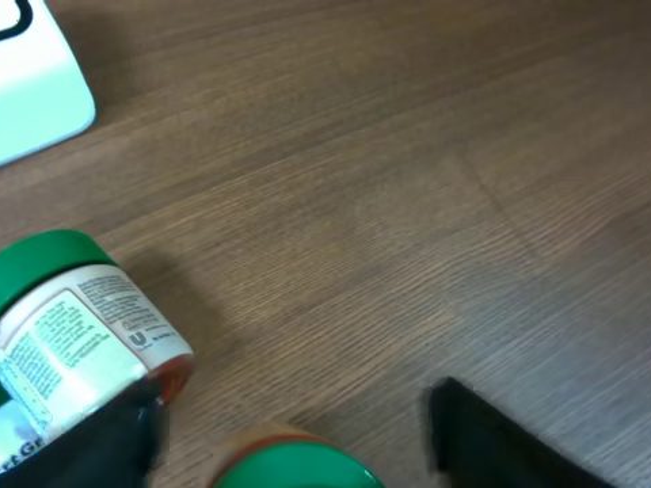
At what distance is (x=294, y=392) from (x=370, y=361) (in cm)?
4.5

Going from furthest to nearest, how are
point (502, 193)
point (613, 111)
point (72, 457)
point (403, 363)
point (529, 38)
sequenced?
point (529, 38), point (613, 111), point (502, 193), point (403, 363), point (72, 457)

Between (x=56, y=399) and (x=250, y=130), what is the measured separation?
0.677ft

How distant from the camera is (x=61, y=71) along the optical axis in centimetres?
24.4

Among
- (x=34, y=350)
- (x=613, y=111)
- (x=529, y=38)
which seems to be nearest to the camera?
(x=34, y=350)

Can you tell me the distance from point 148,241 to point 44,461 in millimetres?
212

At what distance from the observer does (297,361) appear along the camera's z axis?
0.24 m

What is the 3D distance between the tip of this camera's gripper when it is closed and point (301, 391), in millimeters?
144

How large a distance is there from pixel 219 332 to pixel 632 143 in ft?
1.12

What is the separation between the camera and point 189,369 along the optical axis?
7.85 inches

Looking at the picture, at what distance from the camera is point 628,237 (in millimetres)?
310

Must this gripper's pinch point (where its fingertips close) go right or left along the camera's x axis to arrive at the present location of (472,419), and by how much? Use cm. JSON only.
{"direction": "right", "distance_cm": 3.2}

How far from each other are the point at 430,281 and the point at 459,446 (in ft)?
0.63

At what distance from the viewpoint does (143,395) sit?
83 mm

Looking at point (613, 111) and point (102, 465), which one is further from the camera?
point (613, 111)

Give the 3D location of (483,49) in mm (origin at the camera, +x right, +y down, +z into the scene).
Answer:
(133, -165, 379)

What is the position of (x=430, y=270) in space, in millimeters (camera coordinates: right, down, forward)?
(64, 16, 275)

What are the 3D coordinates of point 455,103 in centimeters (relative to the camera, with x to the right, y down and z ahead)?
(9.9, -10.8, 34.5)

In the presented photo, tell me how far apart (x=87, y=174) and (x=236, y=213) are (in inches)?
3.89

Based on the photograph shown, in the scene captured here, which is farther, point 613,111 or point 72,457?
point 613,111

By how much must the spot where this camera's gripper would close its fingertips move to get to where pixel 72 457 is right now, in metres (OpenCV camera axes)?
(-0.029, -0.004, -0.035)

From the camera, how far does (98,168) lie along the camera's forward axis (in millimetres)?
273

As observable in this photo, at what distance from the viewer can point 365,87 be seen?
33.9 centimetres

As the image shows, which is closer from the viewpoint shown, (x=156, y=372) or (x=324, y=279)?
(x=156, y=372)

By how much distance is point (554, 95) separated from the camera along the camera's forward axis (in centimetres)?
36.6

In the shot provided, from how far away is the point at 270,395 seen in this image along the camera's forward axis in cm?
22.8

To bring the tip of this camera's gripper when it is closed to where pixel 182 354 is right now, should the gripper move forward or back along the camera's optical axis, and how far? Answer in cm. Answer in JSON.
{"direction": "forward", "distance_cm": 8.8}
